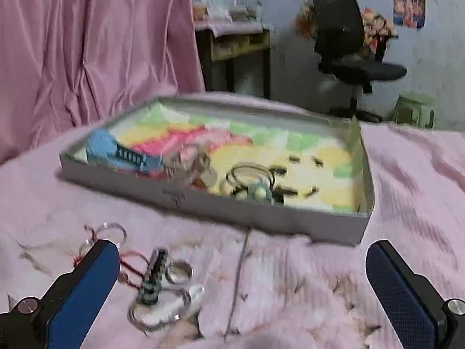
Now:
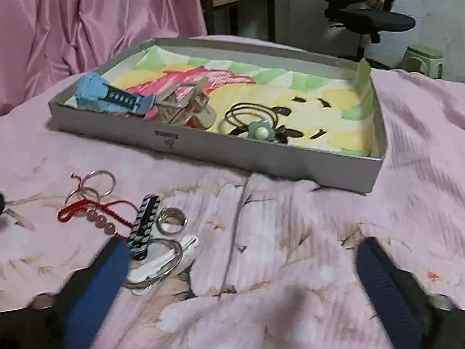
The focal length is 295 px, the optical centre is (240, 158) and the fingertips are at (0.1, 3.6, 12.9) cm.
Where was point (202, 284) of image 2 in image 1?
[209, 327]
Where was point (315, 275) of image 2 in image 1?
[310, 317]
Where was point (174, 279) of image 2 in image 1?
[184, 323]
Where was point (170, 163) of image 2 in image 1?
[176, 220]
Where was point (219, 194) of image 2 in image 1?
[222, 249]
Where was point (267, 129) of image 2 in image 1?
[265, 190]
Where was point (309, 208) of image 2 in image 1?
[304, 260]
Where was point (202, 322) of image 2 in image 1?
out of view
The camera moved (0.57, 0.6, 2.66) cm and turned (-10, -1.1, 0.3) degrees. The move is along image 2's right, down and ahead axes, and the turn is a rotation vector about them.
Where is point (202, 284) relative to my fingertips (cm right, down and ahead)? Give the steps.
Match in image 1: (209, 327)
Lens distortion: too large to triangulate
Depth ≈ 15.5 cm
Right of the camera ≈ -2.1 cm
Down from the camera ≈ 7.1 cm
Offset = (right, down, depth) - fingertips = (-2.1, 7.1, 15.5) - (0.1, 3.6, 12.9) = (-2.2, 3.5, 2.6) cm
Is that point where the fingertips would close? no
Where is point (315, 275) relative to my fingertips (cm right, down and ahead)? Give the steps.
Match in image 1: (310, 317)
Lens distortion: too large to triangulate
Depth ≈ 14.9 cm
Right of the camera ≈ 4.2 cm
Down from the camera ≈ 6.4 cm
Offset = (right, down, depth) - fingertips = (4.2, 6.4, 14.9) - (0.1, 3.6, 12.9) = (4.1, 2.8, 2.0) cm
Is that point where the fingertips would close? no
